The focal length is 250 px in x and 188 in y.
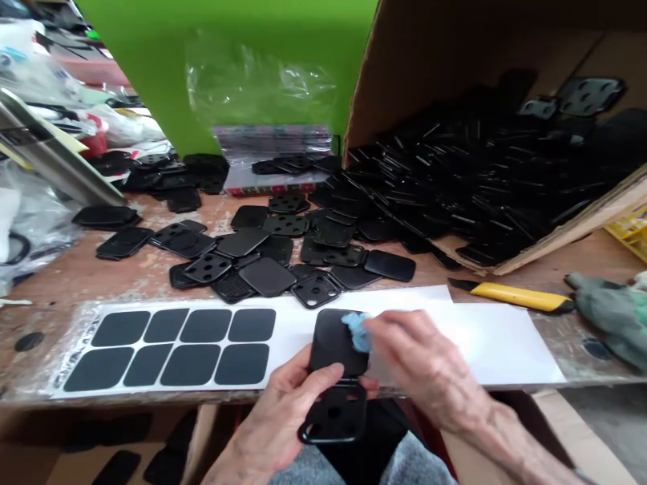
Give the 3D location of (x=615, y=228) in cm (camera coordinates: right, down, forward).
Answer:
(57.1, -3.6, 44.3)

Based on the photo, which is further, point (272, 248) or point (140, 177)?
point (140, 177)

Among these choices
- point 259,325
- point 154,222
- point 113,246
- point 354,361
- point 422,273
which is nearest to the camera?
point 354,361

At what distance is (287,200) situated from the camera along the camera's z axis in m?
0.52

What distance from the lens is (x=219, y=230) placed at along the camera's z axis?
1.580 ft

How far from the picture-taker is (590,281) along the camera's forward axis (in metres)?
0.35

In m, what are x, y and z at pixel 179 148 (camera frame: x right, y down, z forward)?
(-0.311, -0.270, 0.607)

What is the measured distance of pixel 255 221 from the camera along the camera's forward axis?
1.622ft

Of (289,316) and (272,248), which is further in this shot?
(272,248)

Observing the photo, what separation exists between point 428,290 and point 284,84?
542mm

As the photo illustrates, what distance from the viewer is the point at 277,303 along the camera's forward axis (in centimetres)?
34.7

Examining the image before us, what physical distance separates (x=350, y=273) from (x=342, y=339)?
15.2 cm

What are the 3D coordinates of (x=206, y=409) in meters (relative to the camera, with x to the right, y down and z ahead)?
(-0.178, 0.341, 0.381)

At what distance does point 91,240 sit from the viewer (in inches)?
18.66

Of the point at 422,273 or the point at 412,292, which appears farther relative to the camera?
the point at 422,273

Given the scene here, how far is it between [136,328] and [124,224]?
282 millimetres

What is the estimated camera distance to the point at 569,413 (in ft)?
1.83

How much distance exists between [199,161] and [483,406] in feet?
2.34

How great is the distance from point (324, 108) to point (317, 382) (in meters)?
0.62

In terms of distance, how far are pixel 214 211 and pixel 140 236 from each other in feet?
0.45

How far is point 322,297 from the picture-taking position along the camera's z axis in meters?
0.35

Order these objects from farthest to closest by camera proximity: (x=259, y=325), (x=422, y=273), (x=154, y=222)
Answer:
(x=154, y=222) → (x=422, y=273) → (x=259, y=325)

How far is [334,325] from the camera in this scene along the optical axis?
249 millimetres
